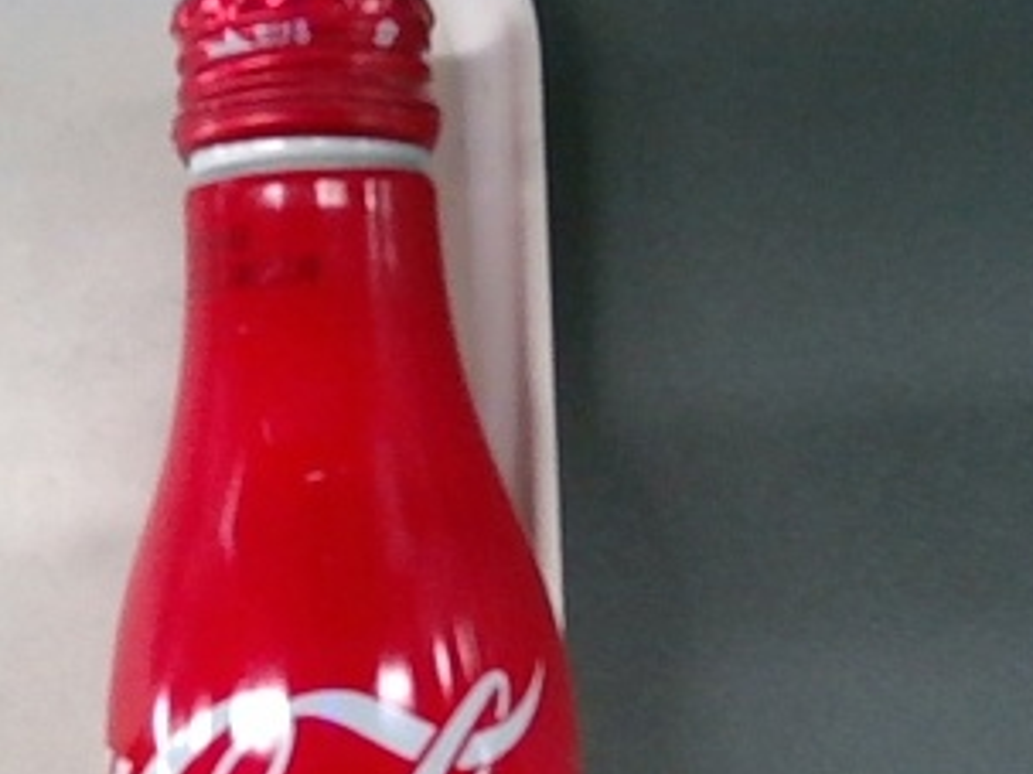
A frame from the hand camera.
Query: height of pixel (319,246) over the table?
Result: 3.8 cm
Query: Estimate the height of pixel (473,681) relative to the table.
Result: 4.5 cm
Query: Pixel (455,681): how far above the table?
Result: 4.6 cm
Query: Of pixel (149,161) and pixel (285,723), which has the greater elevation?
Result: Pixel (285,723)
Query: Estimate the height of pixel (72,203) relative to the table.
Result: 0.0 cm
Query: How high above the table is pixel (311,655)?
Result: 4.7 cm
